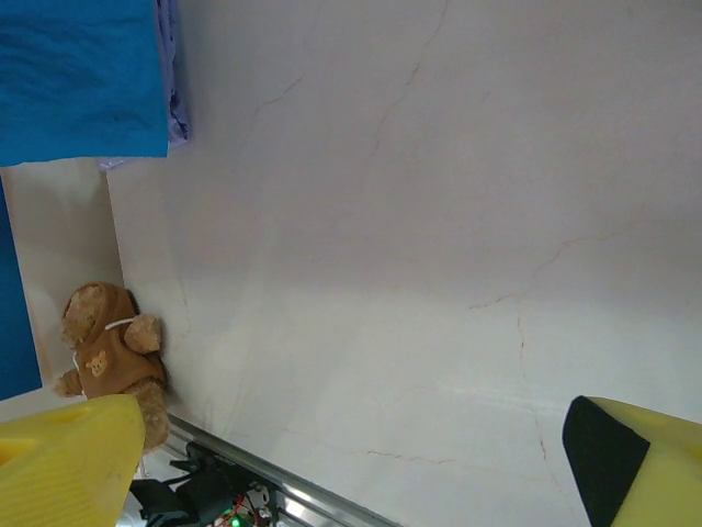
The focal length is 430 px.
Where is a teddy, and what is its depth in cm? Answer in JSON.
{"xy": [115, 343], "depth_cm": 64.0}
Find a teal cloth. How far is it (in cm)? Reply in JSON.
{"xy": [81, 85], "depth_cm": 40.3}
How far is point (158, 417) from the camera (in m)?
0.576
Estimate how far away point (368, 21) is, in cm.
33.7
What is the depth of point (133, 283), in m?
0.702
